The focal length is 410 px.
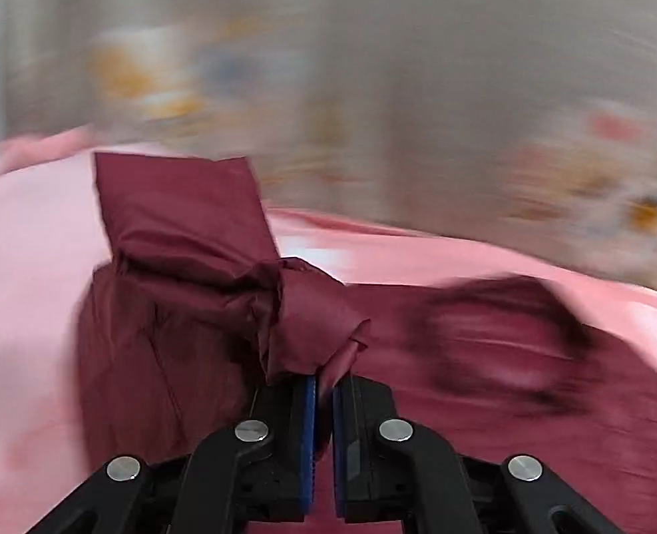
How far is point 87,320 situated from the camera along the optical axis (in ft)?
1.104

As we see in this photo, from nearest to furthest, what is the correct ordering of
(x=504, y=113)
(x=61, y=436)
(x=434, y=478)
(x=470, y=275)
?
1. (x=434, y=478)
2. (x=61, y=436)
3. (x=504, y=113)
4. (x=470, y=275)

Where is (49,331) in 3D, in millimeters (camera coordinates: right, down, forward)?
(-267, 65, 327)

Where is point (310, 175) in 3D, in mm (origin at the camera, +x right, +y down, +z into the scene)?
(-23, -117, 521)

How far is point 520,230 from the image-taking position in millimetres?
520

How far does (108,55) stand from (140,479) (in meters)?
0.523

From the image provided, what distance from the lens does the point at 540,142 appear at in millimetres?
403

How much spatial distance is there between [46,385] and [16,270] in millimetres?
128

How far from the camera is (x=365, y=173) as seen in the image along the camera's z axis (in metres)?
0.498

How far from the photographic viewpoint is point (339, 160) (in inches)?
19.36

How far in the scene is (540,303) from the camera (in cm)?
44.9

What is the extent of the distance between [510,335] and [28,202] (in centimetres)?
58.1

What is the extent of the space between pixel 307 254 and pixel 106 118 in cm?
34.1

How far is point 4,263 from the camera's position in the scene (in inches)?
13.29

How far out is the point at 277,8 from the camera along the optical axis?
357 millimetres

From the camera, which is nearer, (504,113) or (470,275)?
(504,113)

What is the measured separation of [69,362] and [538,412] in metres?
0.467

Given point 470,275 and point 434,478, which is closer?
point 434,478

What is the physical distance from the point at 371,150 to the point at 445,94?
114 millimetres

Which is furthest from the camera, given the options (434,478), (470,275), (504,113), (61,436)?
(470,275)

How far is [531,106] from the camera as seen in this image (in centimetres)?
37.4

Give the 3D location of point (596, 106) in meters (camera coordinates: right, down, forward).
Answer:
(0.289, -0.168, 0.351)
